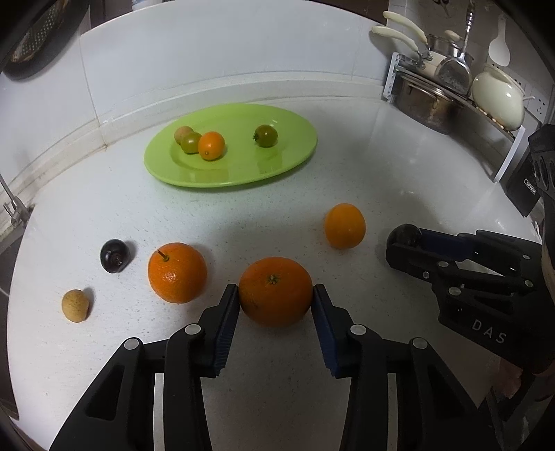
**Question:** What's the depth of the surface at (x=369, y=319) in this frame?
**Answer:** About 128 millimeters.

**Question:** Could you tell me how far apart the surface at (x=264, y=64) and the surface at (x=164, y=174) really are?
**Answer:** Estimated: 324 millimeters.

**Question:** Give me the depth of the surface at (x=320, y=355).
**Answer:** 115 millimeters from the camera.

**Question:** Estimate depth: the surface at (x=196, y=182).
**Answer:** Roughly 178 millimeters.

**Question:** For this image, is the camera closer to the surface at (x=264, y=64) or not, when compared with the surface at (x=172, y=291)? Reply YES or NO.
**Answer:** NO.

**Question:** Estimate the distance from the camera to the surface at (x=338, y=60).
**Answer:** Depth: 364 millimeters.

